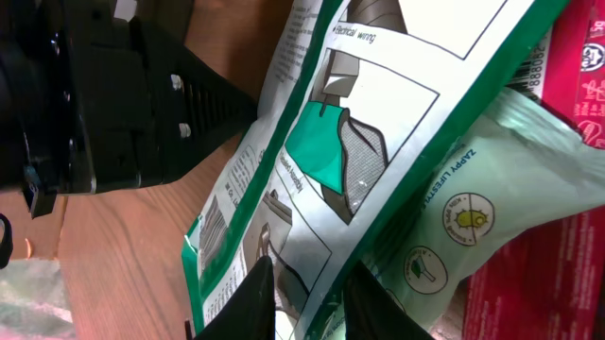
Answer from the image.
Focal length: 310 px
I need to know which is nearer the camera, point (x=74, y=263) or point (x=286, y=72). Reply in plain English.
Point (x=286, y=72), it seems.
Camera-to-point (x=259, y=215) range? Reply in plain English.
It's 12.7cm away.
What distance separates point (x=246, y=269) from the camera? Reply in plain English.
12.8cm, roughly.
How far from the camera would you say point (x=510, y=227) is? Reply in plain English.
Point (x=510, y=227) sits about 6.9cm away.
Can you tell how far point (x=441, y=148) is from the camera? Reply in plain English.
Estimated at 7.3cm.
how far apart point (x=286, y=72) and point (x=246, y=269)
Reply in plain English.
approx 9.0cm
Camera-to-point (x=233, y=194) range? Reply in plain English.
I'd estimate 16.5cm.
